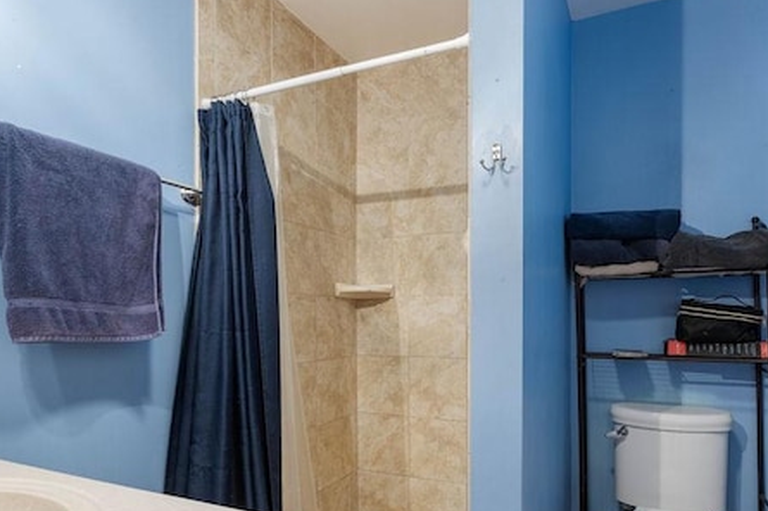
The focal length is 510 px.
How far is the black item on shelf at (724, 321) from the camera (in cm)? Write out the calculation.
Edges: (676, 318), (762, 328)
Real size ~ 30.3 cm
Size in pixels = sqrt((762 - 676)**2 + (328 - 318)**2) = 87 px
Distance from the camera = focal length * real size / size in pixels = 510 * 30.3 / 87 = 177.6 cm
